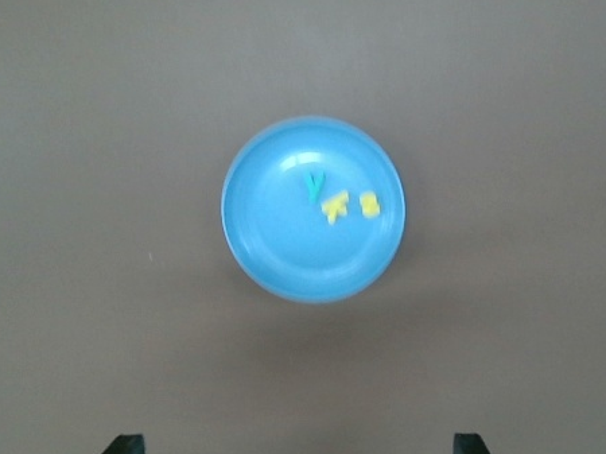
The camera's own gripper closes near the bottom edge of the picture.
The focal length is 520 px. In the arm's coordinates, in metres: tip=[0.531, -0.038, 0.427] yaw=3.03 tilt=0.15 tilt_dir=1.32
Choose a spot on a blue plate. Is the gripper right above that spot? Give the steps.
Blue plate: pixel (313, 198)
Going straight down, the gripper lands at: (332, 212)
Gap right in the picture ≈ -0.021 m
Gap up in the picture ≈ 0.017 m
Picture right, in the arm's axes = (cos(yaw), sin(yaw)) = (cos(3.03), sin(3.03)) = (-0.994, 0.111)
Picture up, in the arm's axes = (-sin(yaw), cos(yaw)) = (-0.111, -0.994)
Move = gap right * picture right + gap up * picture up = -0.021 * (-0.994, 0.111) + 0.017 * (-0.111, -0.994) = (0.019, -0.019) m
Goal = tip + move = (0.531, -0.038) + (0.019, -0.019) = (0.550, -0.057) m
Length of the move = sqrt(0.019^2 + (-0.019)^2) = 0.027 m
Lined up (within 0.02 m)? 0.027 >= 0.02, so no
